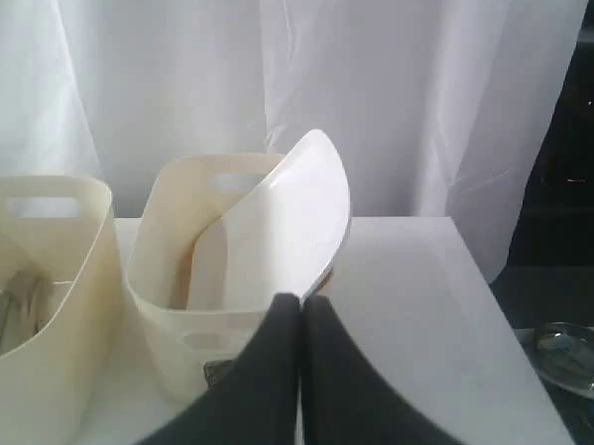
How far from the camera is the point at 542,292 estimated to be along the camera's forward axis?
5.294 feet

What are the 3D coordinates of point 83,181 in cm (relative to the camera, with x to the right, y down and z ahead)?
(-24.4, -4.7, 56.3)

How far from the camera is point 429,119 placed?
2.332 ft

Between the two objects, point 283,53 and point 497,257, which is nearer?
point 283,53

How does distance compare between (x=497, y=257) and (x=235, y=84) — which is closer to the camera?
(x=235, y=84)

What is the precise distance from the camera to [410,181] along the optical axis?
78.9 centimetres

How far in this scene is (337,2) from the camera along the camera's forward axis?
1.950 feet

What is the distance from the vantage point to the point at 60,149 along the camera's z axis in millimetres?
704

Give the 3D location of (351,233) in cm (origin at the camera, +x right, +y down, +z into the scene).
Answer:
(7.8, 1.6, 70.3)

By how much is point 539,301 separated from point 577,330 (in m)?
0.195

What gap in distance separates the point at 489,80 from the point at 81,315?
21.95 inches

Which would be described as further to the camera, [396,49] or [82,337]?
[396,49]

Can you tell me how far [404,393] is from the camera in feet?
1.604

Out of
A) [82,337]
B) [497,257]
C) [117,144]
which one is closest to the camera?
[82,337]

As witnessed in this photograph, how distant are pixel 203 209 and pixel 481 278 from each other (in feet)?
1.177

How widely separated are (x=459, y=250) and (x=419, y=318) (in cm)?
14.3

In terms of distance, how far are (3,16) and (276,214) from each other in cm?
42.0

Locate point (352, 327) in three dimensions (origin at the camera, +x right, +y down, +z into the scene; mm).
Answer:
(63, 118, 560)

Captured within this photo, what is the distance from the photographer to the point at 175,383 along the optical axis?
0.450 m

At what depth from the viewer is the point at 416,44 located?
63.2cm

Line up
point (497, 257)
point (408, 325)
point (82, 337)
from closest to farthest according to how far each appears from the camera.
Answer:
point (82, 337) < point (408, 325) < point (497, 257)

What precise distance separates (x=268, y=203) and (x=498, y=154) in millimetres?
370

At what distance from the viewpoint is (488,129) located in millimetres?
696
